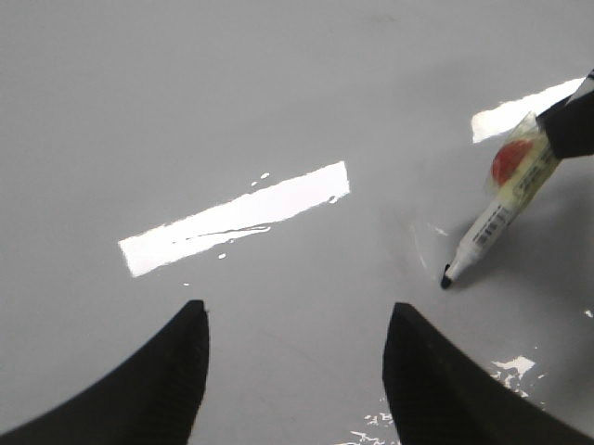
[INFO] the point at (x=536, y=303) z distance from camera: 26.8 cm.
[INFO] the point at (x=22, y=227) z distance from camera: 23.3 cm.
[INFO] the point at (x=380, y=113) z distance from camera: 31.0 cm.
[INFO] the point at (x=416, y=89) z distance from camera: 32.6 cm.
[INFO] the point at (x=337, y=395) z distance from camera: 22.6 cm.
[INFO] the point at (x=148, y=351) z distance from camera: 8.6 cm.
